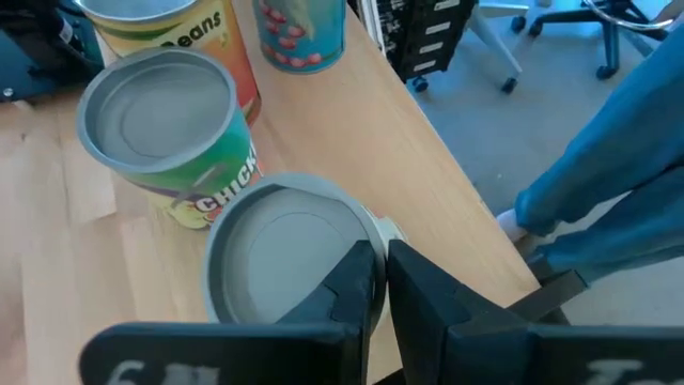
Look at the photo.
What left/right and up/down correction puts the green can at [160, 118] dead ahead of the jaws?
left: 9.0 centimetres, then up: 3.6 centimetres
Is my end effector aligned on the grey-topped can at [280, 258] inside 1.6 centimetres? Reply YES or NO.
NO
Advance the TCP 13 centimetres along its approach direction: would it remain short of the green can at [160, 118]? Reply YES or NO.
NO
The grey-topped can at [280, 258] — depth?
11.6 centimetres
